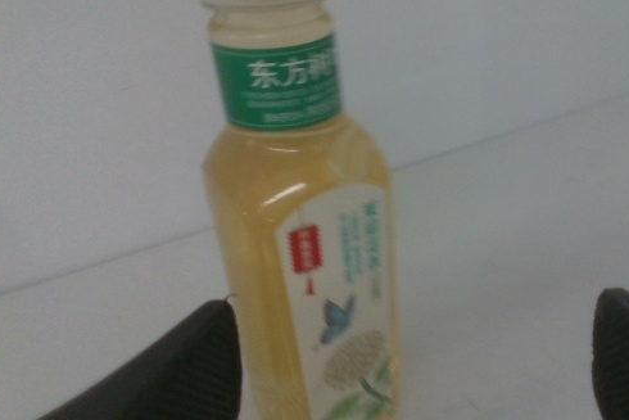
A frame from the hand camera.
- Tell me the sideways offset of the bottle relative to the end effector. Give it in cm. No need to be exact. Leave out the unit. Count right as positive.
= -4
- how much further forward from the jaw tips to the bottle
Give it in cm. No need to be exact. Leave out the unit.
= 7
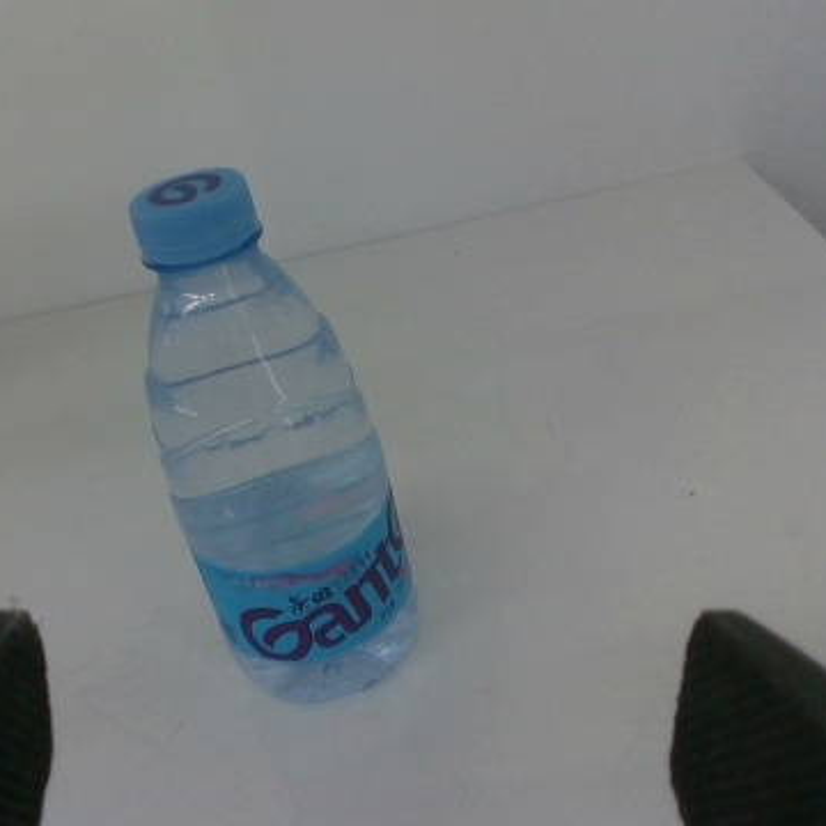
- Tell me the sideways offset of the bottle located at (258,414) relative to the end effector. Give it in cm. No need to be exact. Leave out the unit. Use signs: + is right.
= -2
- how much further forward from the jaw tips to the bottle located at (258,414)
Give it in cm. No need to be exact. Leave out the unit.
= 16
